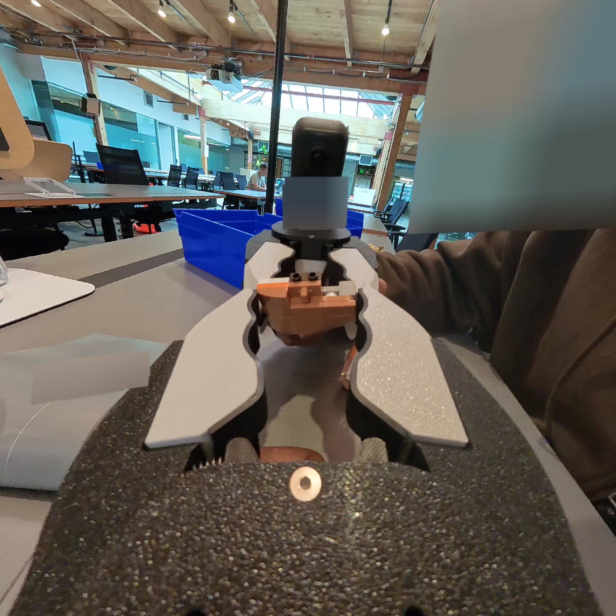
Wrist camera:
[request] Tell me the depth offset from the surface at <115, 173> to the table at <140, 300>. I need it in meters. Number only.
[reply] -2.218
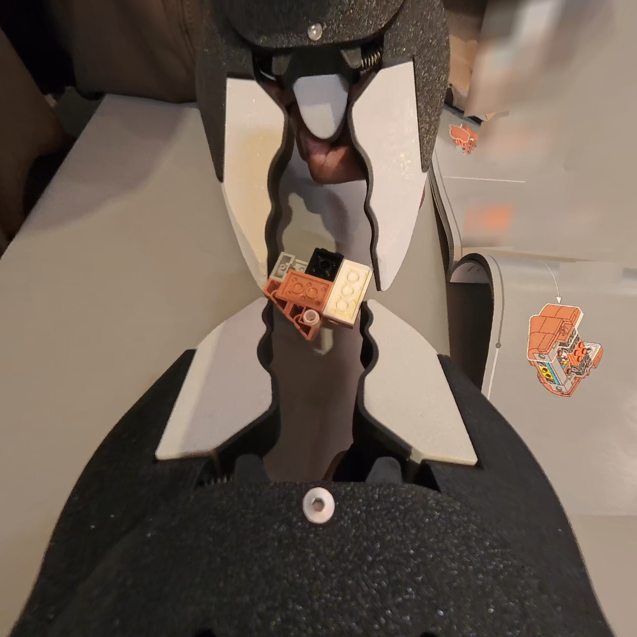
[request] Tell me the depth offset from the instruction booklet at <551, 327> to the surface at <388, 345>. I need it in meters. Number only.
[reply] -0.058
